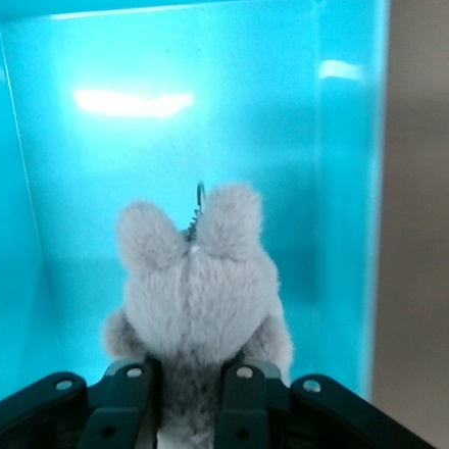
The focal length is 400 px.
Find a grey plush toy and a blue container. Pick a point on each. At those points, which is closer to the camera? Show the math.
Grey plush toy: at (203, 303), depth ≈ 12.9 cm
Blue container: at (44, 114), depth ≈ 28.6 cm
Compare the depths: 12.9 < 28.6
Answer: grey plush toy
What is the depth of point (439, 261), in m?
0.300
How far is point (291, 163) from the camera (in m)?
0.286
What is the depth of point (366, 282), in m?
0.205
